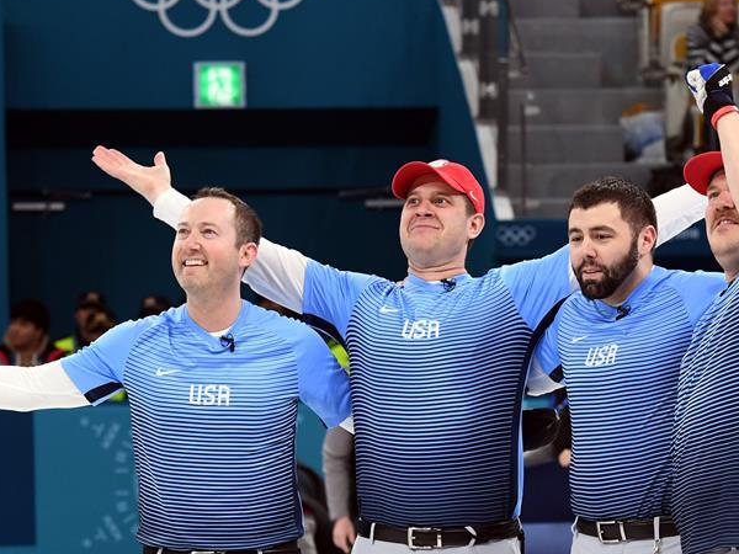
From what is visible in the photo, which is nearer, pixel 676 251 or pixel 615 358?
pixel 615 358

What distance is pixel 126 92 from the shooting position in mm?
14366

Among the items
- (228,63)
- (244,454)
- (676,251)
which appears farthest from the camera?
(228,63)

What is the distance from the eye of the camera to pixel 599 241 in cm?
517

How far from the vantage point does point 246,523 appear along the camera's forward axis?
4939 millimetres

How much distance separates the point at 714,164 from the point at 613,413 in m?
0.83

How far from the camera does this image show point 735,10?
42.3 feet

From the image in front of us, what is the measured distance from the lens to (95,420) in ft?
32.0

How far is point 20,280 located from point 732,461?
11906 mm

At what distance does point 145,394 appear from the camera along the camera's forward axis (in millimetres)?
5114

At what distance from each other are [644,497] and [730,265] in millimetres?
771

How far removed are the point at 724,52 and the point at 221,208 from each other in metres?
8.40

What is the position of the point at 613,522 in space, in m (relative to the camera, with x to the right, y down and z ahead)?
(0.76, 0.77, 5.02)

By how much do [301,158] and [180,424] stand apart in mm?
10498

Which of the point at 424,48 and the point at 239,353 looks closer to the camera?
the point at 239,353

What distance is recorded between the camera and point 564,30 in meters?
14.5

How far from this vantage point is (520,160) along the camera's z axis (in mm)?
12552

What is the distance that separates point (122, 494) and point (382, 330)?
4.87m

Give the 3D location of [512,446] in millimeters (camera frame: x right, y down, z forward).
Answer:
(464, 548, 5216)

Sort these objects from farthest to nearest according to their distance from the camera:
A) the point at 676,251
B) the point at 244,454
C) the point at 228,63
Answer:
1. the point at 228,63
2. the point at 676,251
3. the point at 244,454

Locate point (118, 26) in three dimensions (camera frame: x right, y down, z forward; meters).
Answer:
(-2.22, -2.22, 14.31)

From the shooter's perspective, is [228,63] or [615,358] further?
[228,63]

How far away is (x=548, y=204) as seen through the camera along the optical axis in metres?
12.4
